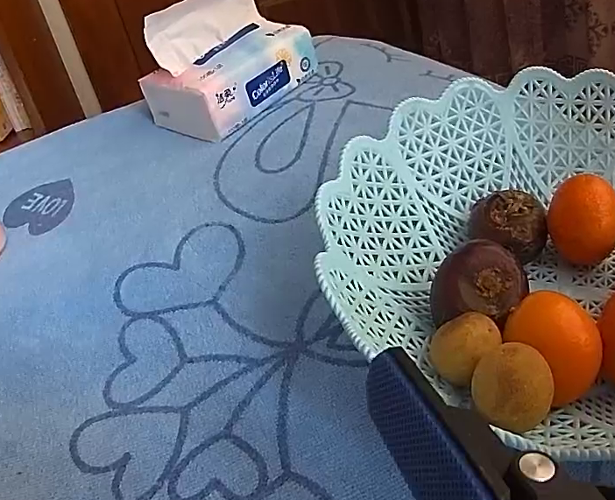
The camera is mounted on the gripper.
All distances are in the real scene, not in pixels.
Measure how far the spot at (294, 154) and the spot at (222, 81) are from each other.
My estimate is 8.7 centimeters.

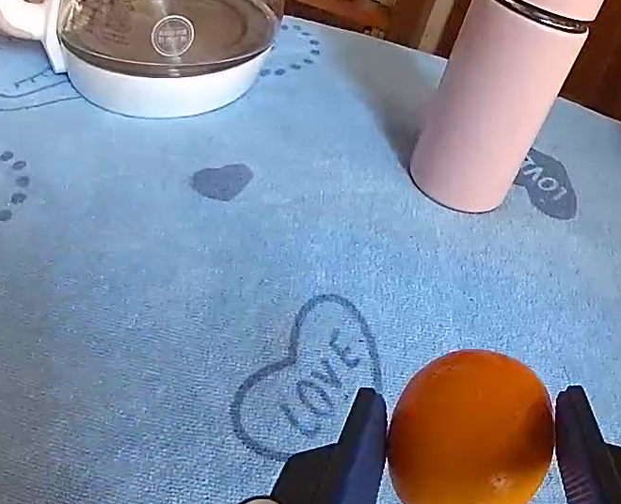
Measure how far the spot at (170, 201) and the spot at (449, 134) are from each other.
My estimate is 15.5 centimeters.

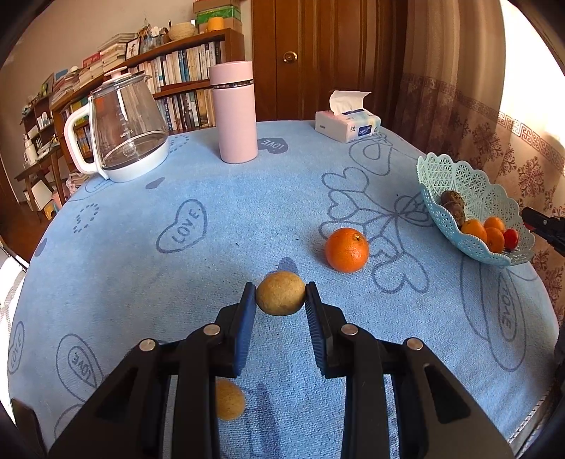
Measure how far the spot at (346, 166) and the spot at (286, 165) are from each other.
My estimate is 9.4 centimeters.

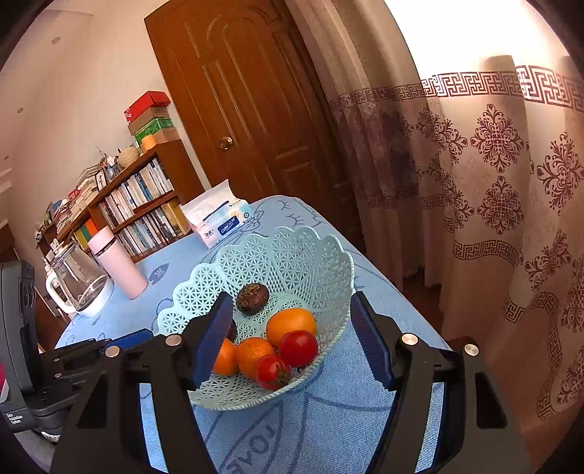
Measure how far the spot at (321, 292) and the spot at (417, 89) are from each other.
My estimate is 70.7 centimeters.

